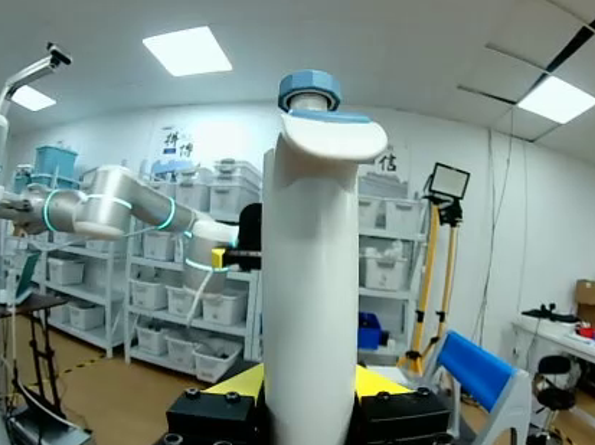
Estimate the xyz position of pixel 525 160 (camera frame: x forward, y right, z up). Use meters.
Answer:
(2.505, 2.370, 0.731)

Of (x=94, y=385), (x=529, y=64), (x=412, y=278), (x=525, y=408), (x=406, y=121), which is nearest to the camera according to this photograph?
(x=525, y=408)

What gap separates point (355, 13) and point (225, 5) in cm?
81.5

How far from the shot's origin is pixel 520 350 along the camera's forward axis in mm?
2177

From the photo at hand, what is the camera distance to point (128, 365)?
2159 millimetres

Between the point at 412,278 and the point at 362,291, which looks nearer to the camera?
the point at 362,291

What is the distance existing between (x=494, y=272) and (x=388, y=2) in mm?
2446

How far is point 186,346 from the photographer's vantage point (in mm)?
2120

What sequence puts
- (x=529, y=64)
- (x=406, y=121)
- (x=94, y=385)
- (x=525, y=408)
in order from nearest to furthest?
(x=525, y=408) < (x=529, y=64) < (x=94, y=385) < (x=406, y=121)

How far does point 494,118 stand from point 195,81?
2.868 metres

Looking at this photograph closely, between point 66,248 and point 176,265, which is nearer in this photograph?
point 176,265

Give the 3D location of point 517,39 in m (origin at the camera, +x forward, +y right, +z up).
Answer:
(1.302, 1.377, 1.242)

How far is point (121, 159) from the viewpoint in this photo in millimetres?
3040

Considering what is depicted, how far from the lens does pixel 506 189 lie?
8.201ft

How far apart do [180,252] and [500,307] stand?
9.666 feet

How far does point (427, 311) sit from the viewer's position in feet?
7.883

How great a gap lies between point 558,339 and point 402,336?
52.25 inches

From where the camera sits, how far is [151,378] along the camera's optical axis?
2035mm

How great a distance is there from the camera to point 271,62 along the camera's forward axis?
7.356 feet

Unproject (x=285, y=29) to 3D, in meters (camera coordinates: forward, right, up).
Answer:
(1.808, -0.093, 1.349)

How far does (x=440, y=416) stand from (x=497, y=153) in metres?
3.269

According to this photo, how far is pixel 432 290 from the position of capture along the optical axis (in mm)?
2428

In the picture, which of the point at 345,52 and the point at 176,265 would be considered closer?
the point at 345,52
